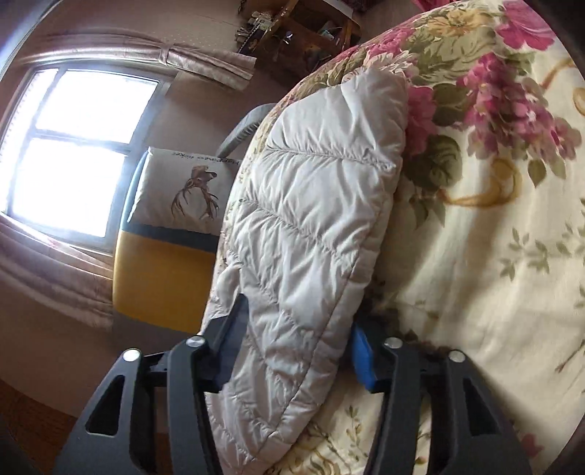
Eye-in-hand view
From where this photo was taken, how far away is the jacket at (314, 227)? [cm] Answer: About 11.3 cm
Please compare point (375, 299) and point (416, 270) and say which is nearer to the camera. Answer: Point (416, 270)
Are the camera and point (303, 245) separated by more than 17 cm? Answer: No
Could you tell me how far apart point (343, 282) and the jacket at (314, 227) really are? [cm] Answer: About 3.5 cm
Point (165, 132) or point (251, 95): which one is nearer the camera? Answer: Point (165, 132)
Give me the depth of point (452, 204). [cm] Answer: About 7.1 cm
